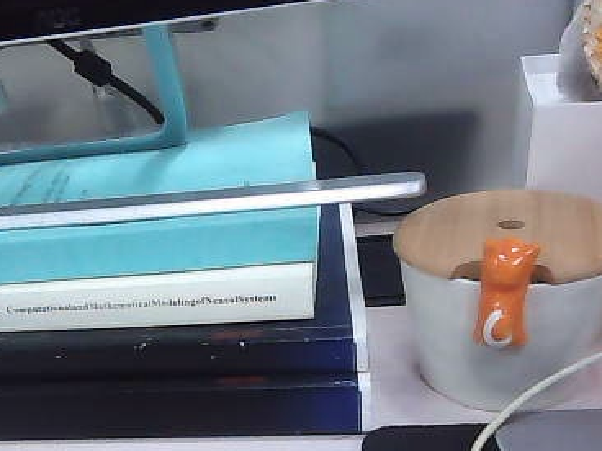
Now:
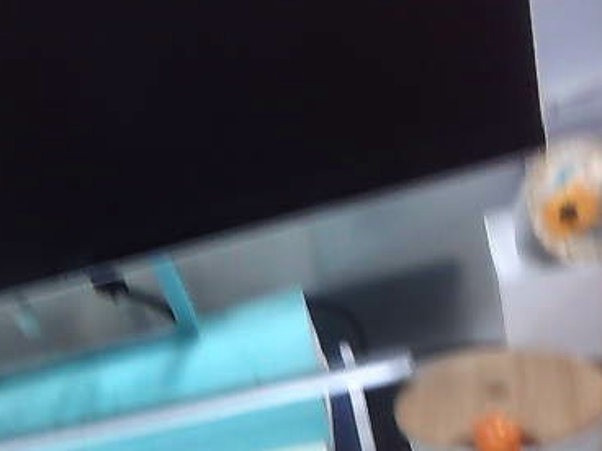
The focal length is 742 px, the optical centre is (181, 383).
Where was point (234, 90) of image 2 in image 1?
out of view
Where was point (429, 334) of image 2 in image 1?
[430, 191]
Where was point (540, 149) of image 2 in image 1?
out of view
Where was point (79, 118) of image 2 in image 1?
out of view
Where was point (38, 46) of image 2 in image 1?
out of view
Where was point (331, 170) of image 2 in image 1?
out of view
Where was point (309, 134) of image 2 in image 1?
out of view
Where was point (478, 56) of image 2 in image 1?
out of view
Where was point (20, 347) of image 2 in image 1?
out of view
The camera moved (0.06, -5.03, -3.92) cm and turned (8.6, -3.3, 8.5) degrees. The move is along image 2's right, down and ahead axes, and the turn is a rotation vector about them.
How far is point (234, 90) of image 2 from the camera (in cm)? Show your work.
Match in image 1: out of view, so can't triangulate
Depth by eye: about 40.2 cm
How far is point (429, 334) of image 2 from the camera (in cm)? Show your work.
Match in image 1: (430, 191)
Lens distortion: small
Without the rotation = (430, 191) rotated by (-8.6, 3.3, -8.5) degrees = (447, 266)
Disparity in y = 266 - 334 = -68 px
Pixels from centre = 266 - 383 = -117 px
Depth = (focal length * move down - pixels from centre * move ahead) / disparity = (742 * (-5.03) - (-117) * (-3.92)) / (-68) = (-3732.26 - 458.64) / (-68) = -4190.9 / (-68) = 61.6 cm
